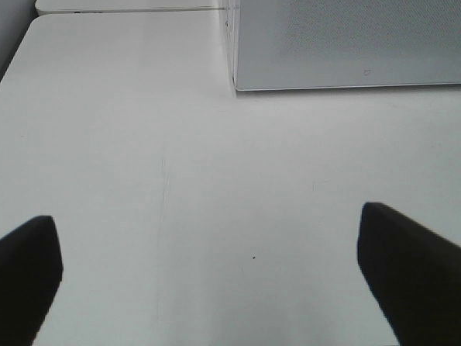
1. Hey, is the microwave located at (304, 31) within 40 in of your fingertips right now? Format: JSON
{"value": true}
